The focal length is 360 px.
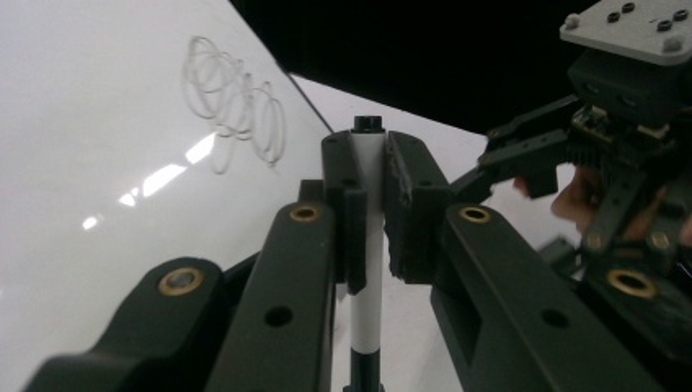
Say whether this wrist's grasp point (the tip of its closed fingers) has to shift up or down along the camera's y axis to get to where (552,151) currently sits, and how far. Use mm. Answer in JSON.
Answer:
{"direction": "up", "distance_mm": 21}

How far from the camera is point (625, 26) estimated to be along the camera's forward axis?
0.149 m

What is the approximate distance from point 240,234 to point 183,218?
3.5 cm

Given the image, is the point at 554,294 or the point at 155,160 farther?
the point at 155,160

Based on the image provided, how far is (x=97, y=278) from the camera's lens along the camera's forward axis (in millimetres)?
170

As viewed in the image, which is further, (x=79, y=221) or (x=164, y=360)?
(x=79, y=221)

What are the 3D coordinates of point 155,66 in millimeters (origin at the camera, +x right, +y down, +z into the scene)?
(-118, -81, 219)

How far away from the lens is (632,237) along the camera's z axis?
162 millimetres

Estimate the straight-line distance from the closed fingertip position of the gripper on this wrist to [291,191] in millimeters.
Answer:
154

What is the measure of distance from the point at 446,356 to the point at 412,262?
7.65 inches

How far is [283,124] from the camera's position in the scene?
0.268 m

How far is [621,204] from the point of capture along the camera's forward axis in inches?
6.47

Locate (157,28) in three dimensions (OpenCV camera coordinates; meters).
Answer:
(-0.122, -0.108, 0.227)

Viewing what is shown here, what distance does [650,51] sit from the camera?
13.7cm

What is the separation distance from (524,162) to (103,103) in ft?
0.799

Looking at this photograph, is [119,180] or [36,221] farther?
[119,180]

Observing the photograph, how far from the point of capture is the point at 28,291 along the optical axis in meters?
0.154

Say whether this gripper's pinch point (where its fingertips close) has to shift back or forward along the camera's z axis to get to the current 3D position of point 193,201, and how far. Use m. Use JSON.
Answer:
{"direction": "forward", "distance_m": 0.102}

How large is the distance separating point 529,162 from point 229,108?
19.6cm

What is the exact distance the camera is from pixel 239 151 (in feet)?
0.781

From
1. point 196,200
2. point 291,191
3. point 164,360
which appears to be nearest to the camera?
point 164,360

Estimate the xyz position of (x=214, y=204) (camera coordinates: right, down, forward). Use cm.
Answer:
(-8.1, 0.5, 21.7)

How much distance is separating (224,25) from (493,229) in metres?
0.259

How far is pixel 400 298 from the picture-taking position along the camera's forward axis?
282 mm

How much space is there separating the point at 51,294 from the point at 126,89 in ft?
0.381

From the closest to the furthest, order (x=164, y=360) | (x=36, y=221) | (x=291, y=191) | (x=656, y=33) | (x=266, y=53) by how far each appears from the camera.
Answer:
(x=164, y=360), (x=656, y=33), (x=36, y=221), (x=291, y=191), (x=266, y=53)

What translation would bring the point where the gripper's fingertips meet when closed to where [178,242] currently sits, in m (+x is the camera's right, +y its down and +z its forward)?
(-0.098, 0.031, 0.090)
